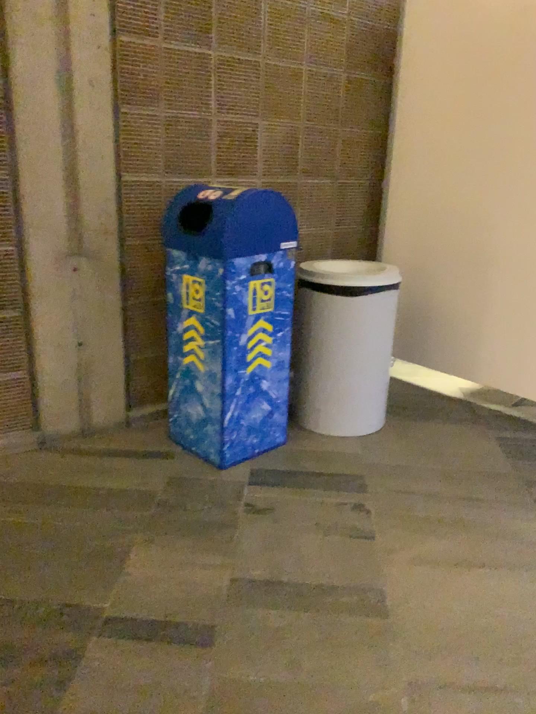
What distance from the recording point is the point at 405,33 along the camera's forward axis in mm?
2949

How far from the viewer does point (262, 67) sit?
8.69 ft

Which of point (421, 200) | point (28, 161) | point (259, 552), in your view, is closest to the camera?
point (259, 552)

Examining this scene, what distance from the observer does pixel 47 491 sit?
2139 millimetres

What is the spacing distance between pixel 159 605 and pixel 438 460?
137cm

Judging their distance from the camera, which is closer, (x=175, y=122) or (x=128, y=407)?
(x=175, y=122)

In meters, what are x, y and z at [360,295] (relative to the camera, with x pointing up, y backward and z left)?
(0.22, -2.48, -0.39)

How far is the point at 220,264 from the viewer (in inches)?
83.1

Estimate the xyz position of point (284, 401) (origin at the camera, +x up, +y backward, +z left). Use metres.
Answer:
(-0.22, -2.54, -0.08)

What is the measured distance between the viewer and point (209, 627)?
154 centimetres

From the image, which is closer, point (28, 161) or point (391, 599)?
point (391, 599)

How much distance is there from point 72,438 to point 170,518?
73 cm

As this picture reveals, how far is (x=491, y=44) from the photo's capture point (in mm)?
2619

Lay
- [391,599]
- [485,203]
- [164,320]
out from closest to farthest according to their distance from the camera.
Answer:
1. [391,599]
2. [164,320]
3. [485,203]

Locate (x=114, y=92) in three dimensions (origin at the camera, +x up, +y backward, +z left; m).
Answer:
(0.98, -2.26, 0.58)

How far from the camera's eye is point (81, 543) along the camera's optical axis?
6.08 feet

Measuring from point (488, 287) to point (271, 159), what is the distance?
1.20 metres

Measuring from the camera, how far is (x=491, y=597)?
1.70m

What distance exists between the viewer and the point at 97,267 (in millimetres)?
2385

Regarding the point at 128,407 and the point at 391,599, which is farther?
the point at 128,407

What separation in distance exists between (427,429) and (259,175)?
143cm

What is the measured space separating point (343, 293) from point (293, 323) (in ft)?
1.48

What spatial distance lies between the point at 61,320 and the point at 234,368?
72cm
